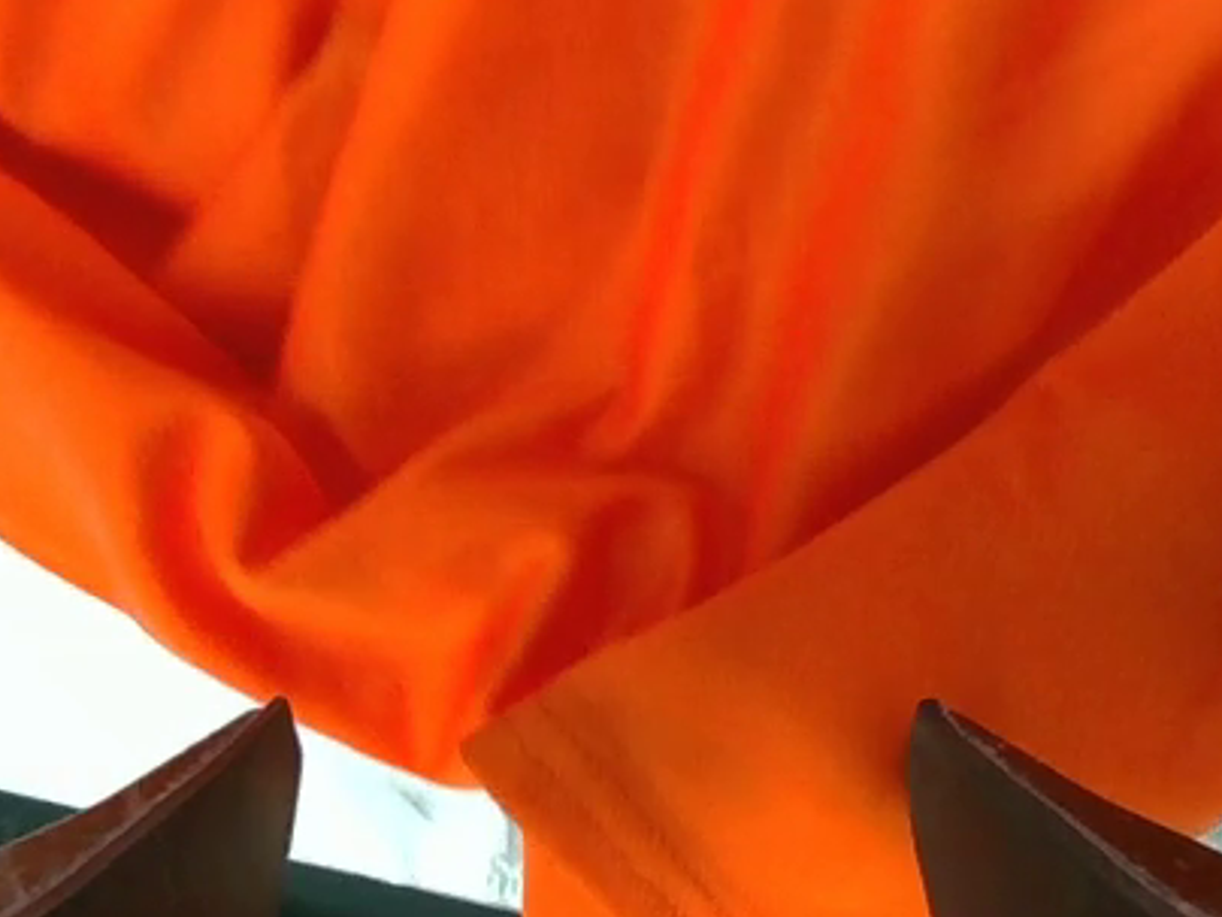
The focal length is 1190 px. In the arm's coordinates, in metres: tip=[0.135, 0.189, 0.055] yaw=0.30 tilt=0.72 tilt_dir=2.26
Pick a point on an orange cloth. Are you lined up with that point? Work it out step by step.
Orange cloth: at (615, 322)
Where the gripper would land if it went straight down: (647, 690)
Gap right in the image ≈ -0.009 m
Gap up in the image ≈ 0.051 m
Image right, in the arm's axes = (cos(yaw), sin(yaw)) = (cos(0.30), sin(0.30)) = (0.955, 0.296)
Image up, in the arm's axes = (-sin(yaw), cos(yaw)) = (-0.296, 0.955)
Move = gap right × image right + gap up × image up = -0.009 × (0.955, 0.296) + 0.051 × (-0.296, 0.955) = (-0.024, 0.046) m
New position = tip + move = (0.135, 0.189) + (-0.024, 0.046) = (0.111, 0.235) m
Length of the move = √((-0.024)² + 0.046²) = 0.052 m
Lined up (within 0.02 m)? 0.052 ≥ 0.02, so no
